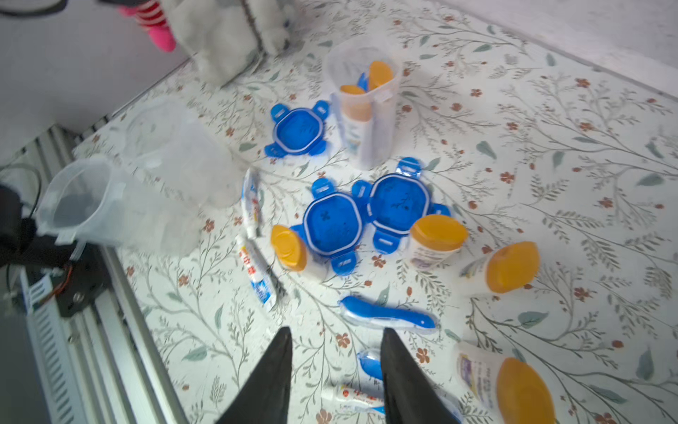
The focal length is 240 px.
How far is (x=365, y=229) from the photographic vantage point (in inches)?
12.65

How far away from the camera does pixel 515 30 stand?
411 mm

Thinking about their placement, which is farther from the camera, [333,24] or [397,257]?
[333,24]

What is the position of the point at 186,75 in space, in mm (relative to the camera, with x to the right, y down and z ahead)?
(-318, -261, 502)

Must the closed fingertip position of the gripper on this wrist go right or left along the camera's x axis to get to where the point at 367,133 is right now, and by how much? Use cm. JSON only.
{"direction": "right", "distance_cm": 3.5}

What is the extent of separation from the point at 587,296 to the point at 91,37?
0.89 m

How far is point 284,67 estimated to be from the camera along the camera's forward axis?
1.528 ft

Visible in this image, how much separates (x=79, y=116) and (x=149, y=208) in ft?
1.56

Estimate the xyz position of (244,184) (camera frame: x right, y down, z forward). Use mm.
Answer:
(-136, -32, 353)

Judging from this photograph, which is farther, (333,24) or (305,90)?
(333,24)

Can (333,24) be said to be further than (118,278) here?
Yes

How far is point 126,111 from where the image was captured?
1.630 feet

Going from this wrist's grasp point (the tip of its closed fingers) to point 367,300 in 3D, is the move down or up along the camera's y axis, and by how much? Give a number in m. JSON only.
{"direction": "down", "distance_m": 0.056}

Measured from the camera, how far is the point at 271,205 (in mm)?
358

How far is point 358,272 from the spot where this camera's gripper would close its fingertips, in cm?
21.2

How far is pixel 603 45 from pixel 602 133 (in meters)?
0.16

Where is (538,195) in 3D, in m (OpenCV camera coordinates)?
(0.259, -0.014, 0.303)

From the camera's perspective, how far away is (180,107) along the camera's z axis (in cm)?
26.0

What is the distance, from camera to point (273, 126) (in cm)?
41.5

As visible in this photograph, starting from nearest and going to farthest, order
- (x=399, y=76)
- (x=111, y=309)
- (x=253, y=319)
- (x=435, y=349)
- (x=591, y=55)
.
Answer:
(x=399, y=76)
(x=435, y=349)
(x=253, y=319)
(x=111, y=309)
(x=591, y=55)

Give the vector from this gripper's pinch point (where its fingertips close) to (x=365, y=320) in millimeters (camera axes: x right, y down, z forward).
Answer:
(33, 69, 174)

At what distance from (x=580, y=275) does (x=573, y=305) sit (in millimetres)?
33

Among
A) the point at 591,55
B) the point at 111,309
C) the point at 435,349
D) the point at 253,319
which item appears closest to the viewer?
the point at 435,349

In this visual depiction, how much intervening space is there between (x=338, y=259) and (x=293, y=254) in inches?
4.55

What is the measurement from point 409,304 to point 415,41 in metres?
0.43

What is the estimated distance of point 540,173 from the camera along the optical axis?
313 mm

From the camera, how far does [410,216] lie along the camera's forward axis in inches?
12.49
